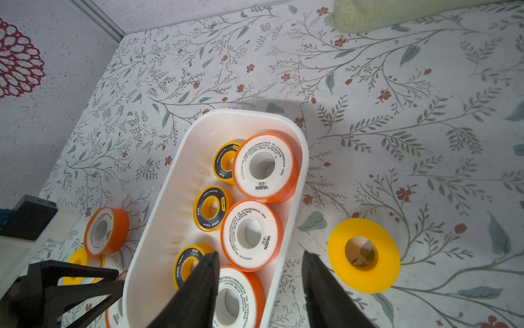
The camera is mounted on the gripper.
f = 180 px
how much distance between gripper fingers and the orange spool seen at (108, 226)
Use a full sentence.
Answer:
Right now, the orange spool seen at (108, 226) is 33.3 cm from the gripper tips.
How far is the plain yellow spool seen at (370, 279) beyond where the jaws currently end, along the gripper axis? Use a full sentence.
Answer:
Along where the gripper points, the separation between its tips and the plain yellow spool seen at (370, 279) is 3.8 cm.
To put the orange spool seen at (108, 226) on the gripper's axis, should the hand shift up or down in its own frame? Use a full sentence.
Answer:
For pointing at the orange spool seen at (108, 226), the required vertical shift in the gripper's own frame is down.
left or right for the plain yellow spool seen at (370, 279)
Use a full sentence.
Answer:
The side of the gripper that the plain yellow spool seen at (370, 279) is on is the right.
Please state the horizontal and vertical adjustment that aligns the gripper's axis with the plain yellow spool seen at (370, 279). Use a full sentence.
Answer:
To line the gripper up with the plain yellow spool seen at (370, 279) in its own frame, it should move 9.6 cm to the right and 7.0 cm down.
